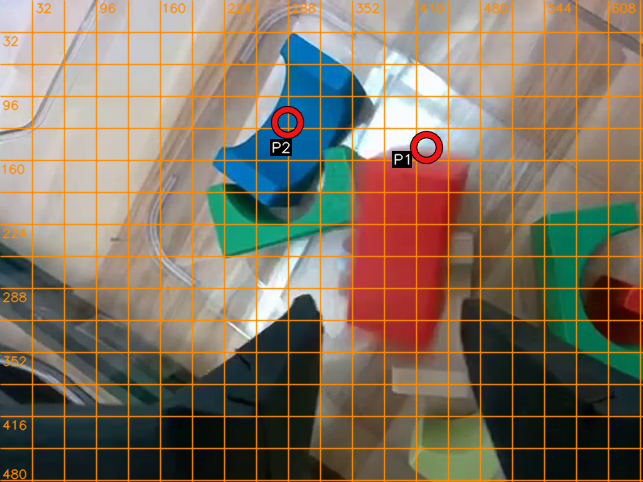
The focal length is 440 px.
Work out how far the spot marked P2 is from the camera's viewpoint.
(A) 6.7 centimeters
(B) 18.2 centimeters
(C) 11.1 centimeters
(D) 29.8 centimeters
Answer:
(B) 18.2 centimeters
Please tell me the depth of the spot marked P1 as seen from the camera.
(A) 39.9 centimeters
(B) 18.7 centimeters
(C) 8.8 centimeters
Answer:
(B) 18.7 centimeters
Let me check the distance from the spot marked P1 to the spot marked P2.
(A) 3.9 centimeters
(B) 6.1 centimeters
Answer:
(B) 6.1 centimeters
